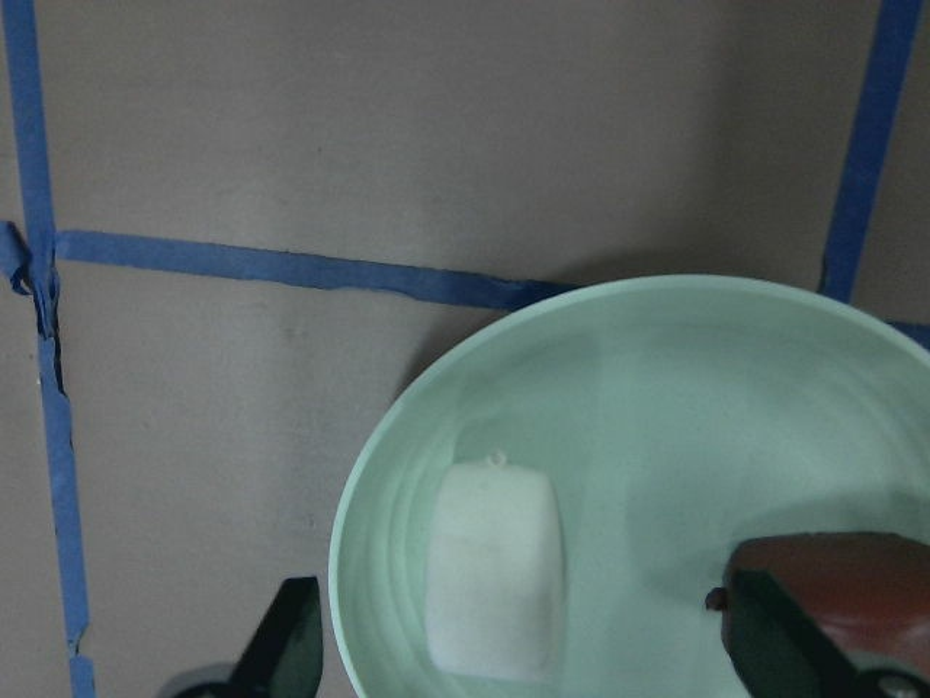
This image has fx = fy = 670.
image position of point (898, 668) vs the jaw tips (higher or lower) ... lower
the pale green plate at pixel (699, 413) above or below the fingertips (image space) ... above
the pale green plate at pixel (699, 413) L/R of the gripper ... right
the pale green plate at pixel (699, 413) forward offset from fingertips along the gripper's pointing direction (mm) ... 42
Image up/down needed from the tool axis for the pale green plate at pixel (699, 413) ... up
